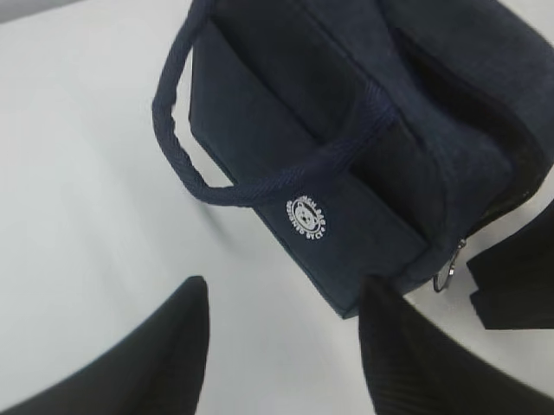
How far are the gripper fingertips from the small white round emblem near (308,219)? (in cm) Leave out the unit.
14.5
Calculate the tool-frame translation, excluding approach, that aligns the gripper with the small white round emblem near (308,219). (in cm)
1.4 right, 3.4 down
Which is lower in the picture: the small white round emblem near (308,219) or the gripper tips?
the gripper tips
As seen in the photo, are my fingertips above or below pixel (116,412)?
above
